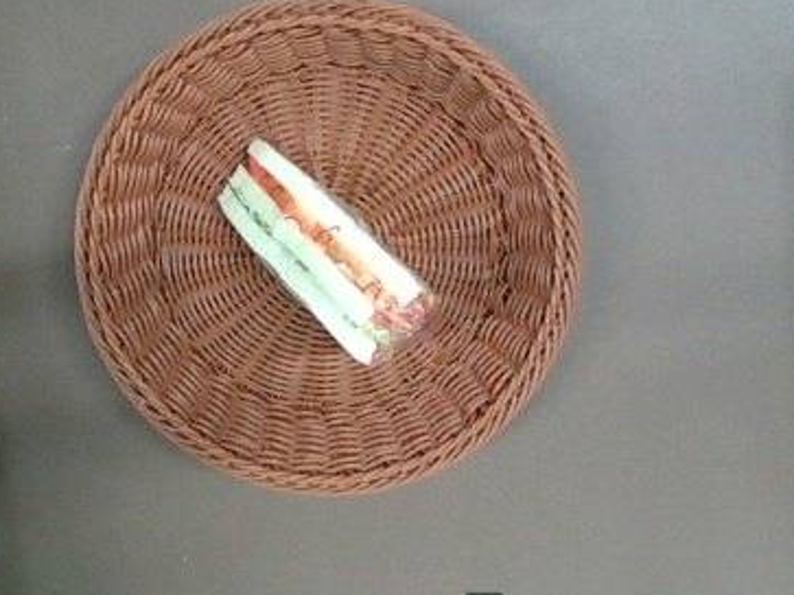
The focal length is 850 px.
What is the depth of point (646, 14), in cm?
51.8
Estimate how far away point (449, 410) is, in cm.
53.0
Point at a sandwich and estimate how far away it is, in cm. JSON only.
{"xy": [322, 252], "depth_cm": 45.0}
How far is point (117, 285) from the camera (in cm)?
50.7
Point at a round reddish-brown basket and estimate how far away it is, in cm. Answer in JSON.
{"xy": [162, 149], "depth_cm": 51.0}
